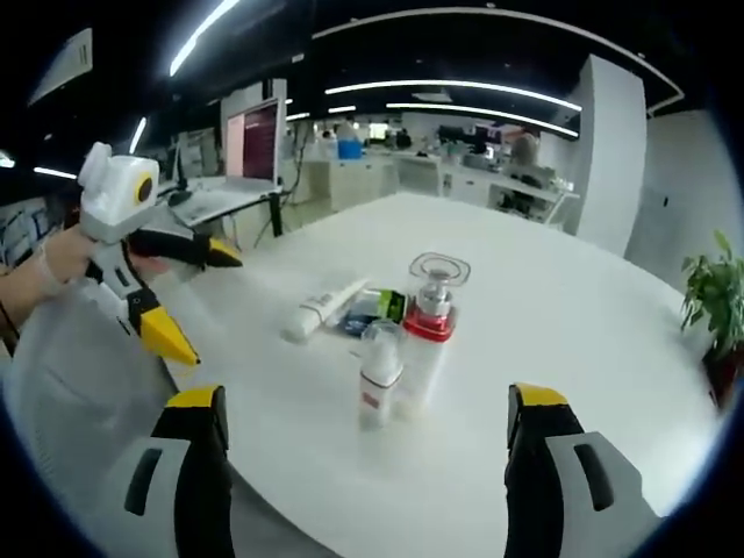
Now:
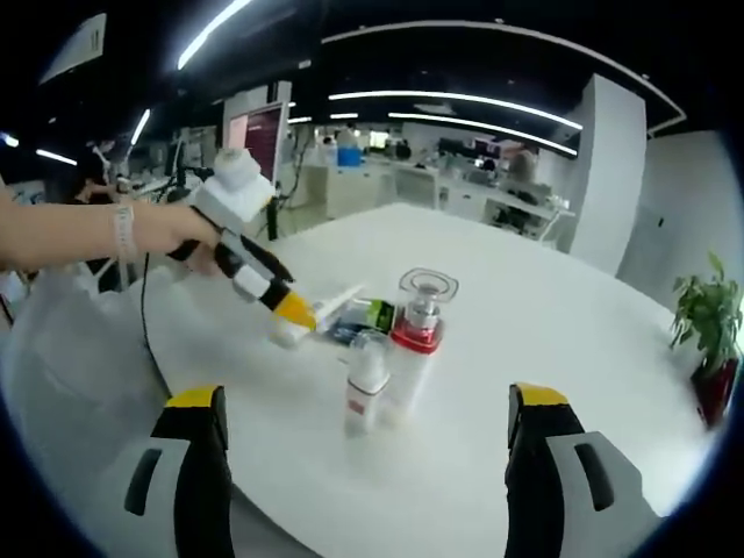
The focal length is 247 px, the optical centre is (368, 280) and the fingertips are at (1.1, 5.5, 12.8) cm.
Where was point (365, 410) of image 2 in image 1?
[380, 404]
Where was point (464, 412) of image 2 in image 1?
[480, 400]
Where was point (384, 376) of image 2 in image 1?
[397, 367]
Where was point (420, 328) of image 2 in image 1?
[432, 315]
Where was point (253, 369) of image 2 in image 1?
[264, 367]
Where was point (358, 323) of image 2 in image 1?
[369, 315]
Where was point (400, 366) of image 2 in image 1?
[413, 356]
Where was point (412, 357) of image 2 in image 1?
[425, 346]
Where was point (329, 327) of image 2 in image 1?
[339, 320]
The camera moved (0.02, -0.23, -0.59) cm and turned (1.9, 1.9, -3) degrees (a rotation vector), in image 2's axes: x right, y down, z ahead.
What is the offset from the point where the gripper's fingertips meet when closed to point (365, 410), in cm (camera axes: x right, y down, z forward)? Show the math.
Same point in image 1: (380, 404)
Lens distortion: small
Corrected for the turn = (380, 404) rotated by (-1.9, -1.9, 3) degrees = (365, 415)
Disparity in y = 415 − 410 = 5 px, too small to triangulate
Estimated depth ≈ 18.9 cm
Right of the camera ≈ -0.2 cm
Down from the camera ≈ 11.2 cm
From the fingertips = (right, down, depth) − fingertips = (-0.2, 11.2, 18.9) − (1.1, 5.5, 12.8) = (-1.3, 5.7, 6.1) cm
Would closing now pinch that exact spot? no
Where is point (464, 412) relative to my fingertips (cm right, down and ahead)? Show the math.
Same point in image 1: (480, 400)
Lens distortion: too large to triangulate
Estimated depth ≈ 24.4 cm
Right of the camera ≈ 11.3 cm
Down from the camera ≈ 15.5 cm
From the fingertips = (right, down, depth) − fingertips = (11.3, 15.5, 24.4) − (1.1, 5.5, 12.8) = (10.2, 10.0, 11.6) cm
Would closing now pinch that exact spot? no
